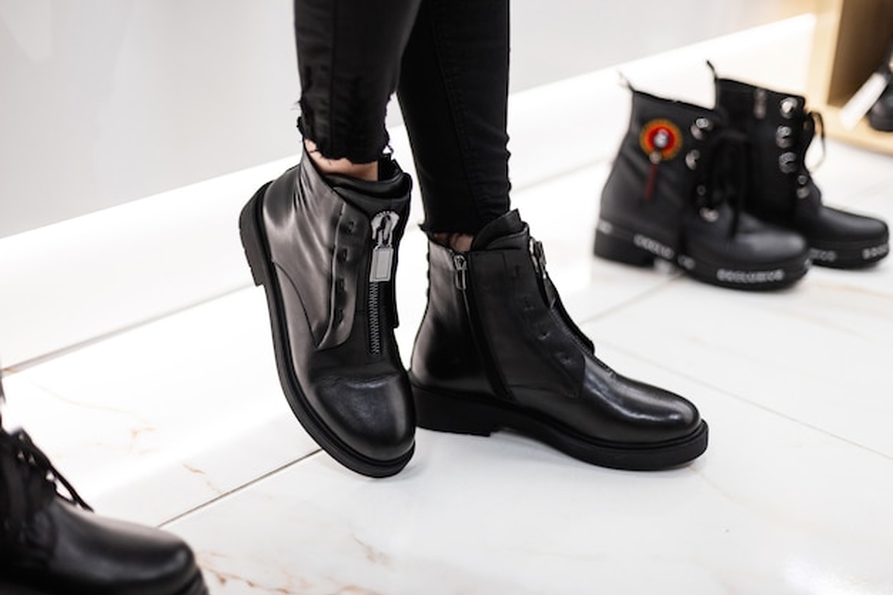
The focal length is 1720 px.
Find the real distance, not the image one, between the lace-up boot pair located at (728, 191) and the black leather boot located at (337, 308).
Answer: 0.61 meters.
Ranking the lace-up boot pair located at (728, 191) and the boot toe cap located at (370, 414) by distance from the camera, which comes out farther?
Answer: The lace-up boot pair.
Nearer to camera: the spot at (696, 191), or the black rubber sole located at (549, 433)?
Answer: The black rubber sole located at (549, 433).
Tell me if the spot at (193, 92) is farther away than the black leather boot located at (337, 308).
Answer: Yes.
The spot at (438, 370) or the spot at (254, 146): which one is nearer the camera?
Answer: The spot at (438, 370).
